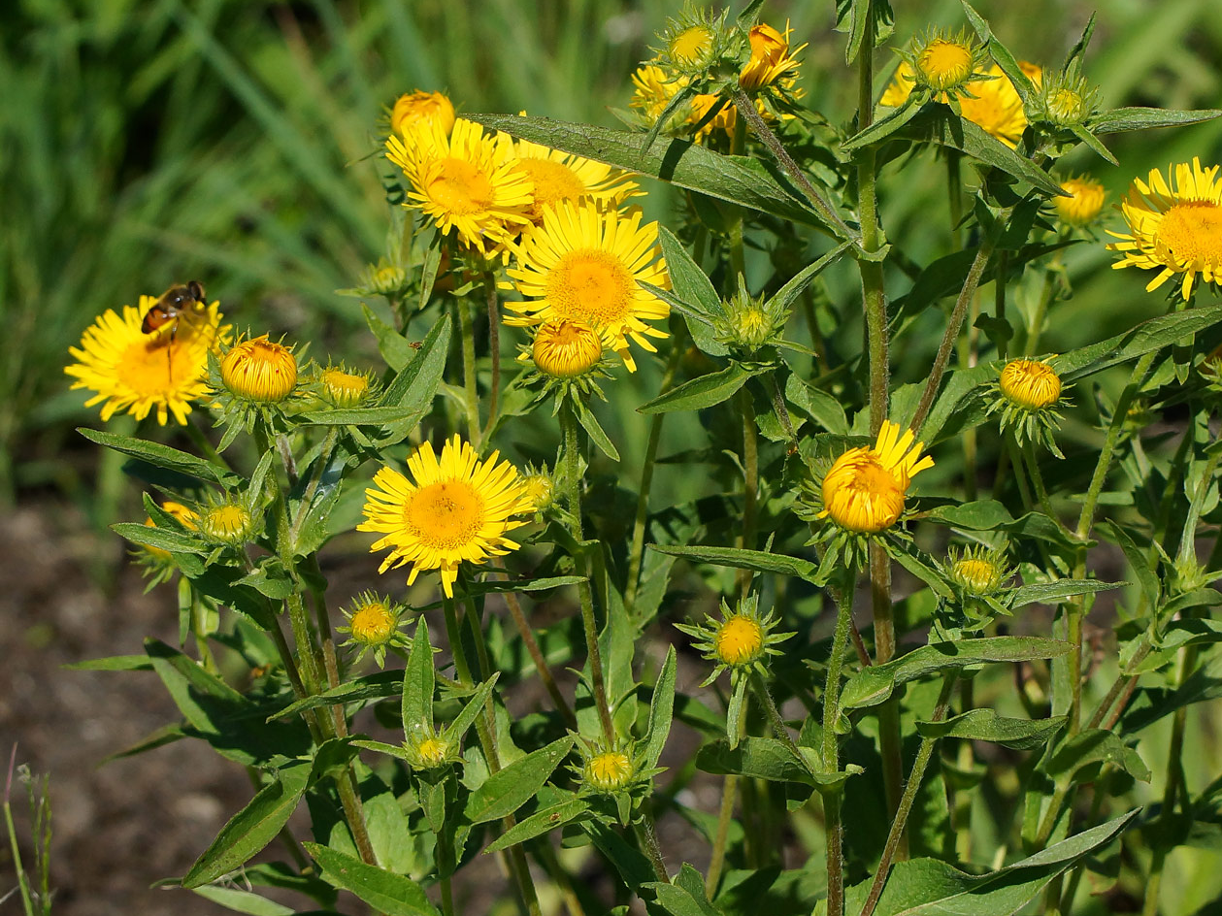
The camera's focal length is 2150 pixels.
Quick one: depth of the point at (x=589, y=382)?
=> 42.5 centimetres
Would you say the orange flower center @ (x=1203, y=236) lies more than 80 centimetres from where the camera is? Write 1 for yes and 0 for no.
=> 0
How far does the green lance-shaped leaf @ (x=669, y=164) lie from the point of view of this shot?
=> 41.8 centimetres
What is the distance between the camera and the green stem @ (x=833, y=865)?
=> 42.8 centimetres
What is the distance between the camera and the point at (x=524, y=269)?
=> 44.4 centimetres
